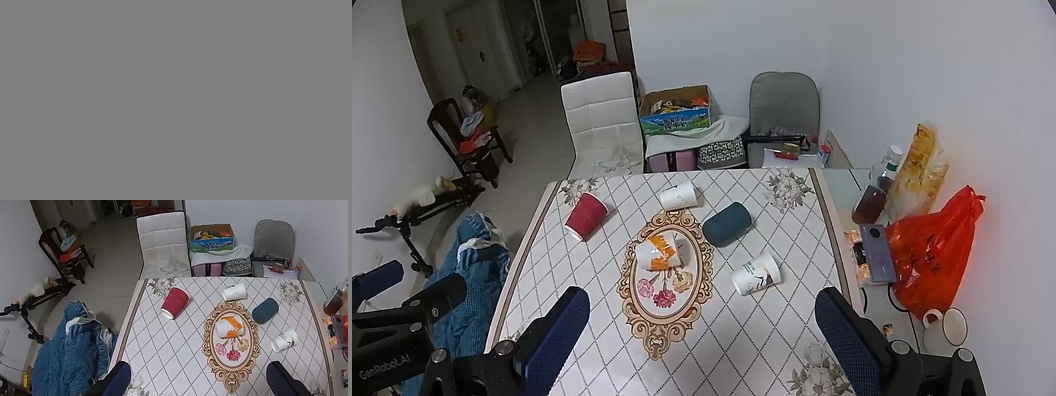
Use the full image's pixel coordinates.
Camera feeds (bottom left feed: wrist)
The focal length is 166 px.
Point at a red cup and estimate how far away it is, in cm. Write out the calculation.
Position in the image: (175, 302)
Edge pixels: (166, 317), (182, 290)
Apparent span = sqrt((182 - 166)**2 + (317 - 290)**2) = 31 px
Physical span ~ 12.8 cm
Depth = focal length * physical span / apparent span = 166 * 12.8 / 31 = 68.5 cm
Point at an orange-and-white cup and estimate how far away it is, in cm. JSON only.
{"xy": [228, 328], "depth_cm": 57.3}
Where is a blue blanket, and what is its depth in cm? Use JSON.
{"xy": [69, 351], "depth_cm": 80.0}
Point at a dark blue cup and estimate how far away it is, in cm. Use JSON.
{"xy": [265, 310], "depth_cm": 61.6}
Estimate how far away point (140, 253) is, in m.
2.300
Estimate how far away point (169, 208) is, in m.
3.259
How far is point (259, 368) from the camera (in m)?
0.541
